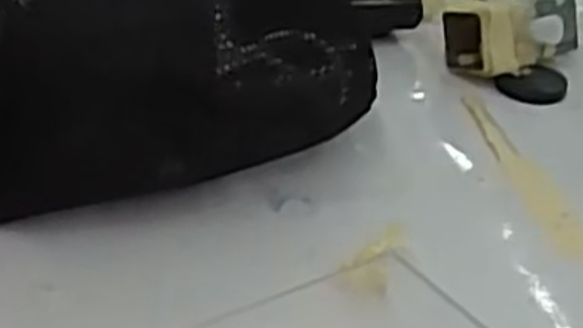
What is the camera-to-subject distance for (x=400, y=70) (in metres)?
0.524

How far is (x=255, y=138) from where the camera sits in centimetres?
39.1

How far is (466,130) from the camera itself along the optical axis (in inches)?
18.57

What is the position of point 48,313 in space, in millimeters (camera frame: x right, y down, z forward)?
(-84, 52, 344)

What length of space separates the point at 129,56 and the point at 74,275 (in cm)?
8.1

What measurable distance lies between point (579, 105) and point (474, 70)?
0.182 feet

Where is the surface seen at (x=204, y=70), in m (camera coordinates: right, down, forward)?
(-0.031, -0.034, 0.364)

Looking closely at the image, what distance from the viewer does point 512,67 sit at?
1.705ft

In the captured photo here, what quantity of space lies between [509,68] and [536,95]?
2.3 centimetres

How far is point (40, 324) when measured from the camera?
33.9cm

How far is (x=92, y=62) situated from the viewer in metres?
0.364

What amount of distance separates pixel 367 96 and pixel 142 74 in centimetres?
10.8

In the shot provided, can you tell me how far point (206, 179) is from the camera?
406 millimetres

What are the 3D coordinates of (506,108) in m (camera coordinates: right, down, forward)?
(0.106, -0.027, 0.498)

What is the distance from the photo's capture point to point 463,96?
0.511 metres

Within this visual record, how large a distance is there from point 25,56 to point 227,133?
0.260 feet

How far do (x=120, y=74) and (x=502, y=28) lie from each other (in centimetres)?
22.1

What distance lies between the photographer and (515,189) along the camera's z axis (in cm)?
43.4
